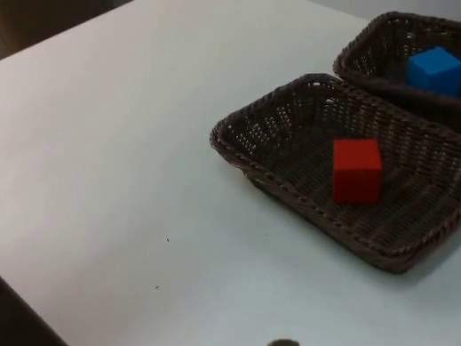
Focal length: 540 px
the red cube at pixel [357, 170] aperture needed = 2 inches
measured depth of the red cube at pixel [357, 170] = 22 inches
